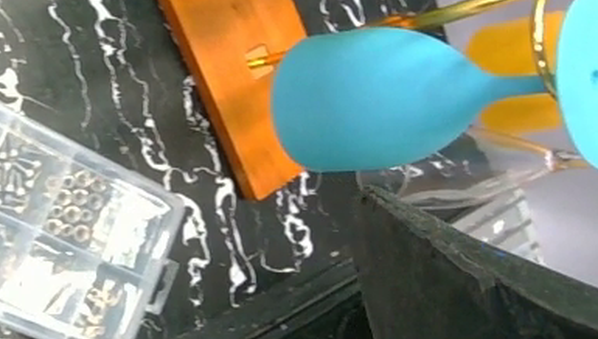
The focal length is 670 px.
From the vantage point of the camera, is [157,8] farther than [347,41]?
Yes

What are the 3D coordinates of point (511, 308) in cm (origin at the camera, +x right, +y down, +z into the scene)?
(2.6, 1.7, 9.2)

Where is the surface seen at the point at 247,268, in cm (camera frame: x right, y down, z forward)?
(-4.7, 8.7, 60.4)

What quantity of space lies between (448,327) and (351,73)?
258mm

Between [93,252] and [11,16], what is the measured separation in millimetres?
187

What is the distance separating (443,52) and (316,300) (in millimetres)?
352

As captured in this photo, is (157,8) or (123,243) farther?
(157,8)

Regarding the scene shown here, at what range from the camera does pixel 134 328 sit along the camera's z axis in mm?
486

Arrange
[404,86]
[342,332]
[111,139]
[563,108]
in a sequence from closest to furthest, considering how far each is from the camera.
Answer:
1. [563,108]
2. [404,86]
3. [111,139]
4. [342,332]

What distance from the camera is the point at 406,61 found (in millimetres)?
351

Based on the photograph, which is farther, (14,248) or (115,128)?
(115,128)

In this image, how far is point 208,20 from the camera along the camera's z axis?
0.557m

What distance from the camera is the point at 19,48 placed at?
0.472 m

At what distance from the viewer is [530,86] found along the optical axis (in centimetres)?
33.1

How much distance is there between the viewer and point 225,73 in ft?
1.861

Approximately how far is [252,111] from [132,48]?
117 mm

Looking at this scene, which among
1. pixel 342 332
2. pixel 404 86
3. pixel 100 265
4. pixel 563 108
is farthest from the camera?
pixel 342 332

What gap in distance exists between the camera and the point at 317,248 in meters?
0.655

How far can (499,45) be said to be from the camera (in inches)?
19.41

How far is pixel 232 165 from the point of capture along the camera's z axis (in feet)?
1.923

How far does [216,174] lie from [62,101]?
152 millimetres

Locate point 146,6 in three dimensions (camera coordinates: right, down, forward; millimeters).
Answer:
(-127, -135, 543)

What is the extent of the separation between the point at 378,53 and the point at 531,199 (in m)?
0.542
